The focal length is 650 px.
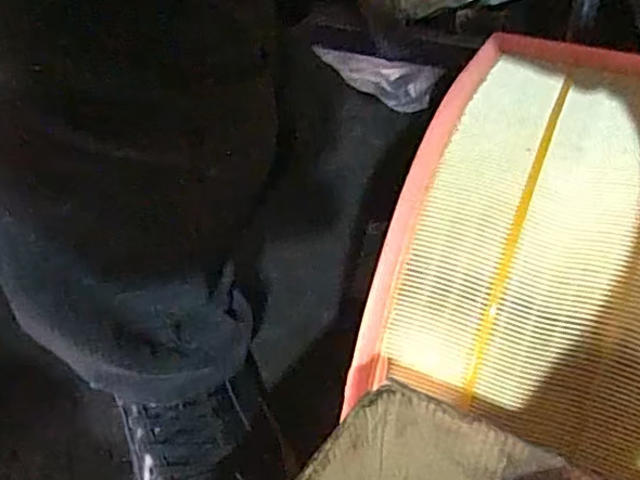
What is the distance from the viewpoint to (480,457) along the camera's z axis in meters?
0.273

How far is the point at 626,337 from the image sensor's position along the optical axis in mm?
307

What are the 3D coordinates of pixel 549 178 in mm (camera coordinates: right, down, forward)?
(121, -32, 344)

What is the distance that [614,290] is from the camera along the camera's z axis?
0.311m

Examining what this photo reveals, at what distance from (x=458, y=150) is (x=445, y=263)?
0.221 ft

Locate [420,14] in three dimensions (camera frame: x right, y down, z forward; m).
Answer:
(0.109, -0.239, 0.729)

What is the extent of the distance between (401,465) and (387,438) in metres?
0.018

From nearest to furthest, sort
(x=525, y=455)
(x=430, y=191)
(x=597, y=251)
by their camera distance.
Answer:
(x=525, y=455), (x=597, y=251), (x=430, y=191)

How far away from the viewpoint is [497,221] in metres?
0.336

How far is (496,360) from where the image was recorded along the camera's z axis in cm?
32.9

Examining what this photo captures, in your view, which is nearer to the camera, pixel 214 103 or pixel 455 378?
pixel 455 378

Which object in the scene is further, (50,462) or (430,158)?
(50,462)

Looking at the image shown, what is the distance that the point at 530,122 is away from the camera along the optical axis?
37.6 cm

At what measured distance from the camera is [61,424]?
50.2 cm

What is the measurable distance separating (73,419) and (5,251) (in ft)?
0.481

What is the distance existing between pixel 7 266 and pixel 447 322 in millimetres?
297

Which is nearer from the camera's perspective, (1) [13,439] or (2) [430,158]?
(2) [430,158]

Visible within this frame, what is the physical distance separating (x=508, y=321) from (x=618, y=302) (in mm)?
53

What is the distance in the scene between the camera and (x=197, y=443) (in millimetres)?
411

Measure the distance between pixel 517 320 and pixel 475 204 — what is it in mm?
65

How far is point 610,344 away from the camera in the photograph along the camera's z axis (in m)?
0.310

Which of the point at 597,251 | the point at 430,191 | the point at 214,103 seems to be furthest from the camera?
the point at 214,103

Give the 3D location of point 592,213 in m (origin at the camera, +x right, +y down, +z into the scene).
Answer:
(0.139, -0.012, 0.328)
